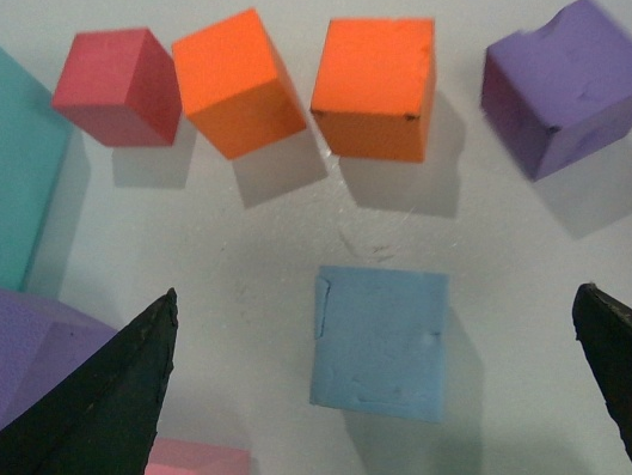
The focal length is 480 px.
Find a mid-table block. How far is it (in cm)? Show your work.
Location: (381, 342)
Opposite edges: (375, 413), (383, 270)
Apparent size = sqrt((383 - 375)^2 + (413 - 270)^2) = 143 px
True size ≈ 6.0 cm
Depth = focal length * true size / apparent size = 480 * 6.0 / 143 = 20.1 cm
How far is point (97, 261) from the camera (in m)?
0.34
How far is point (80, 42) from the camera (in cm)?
33.4
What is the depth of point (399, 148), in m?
0.28
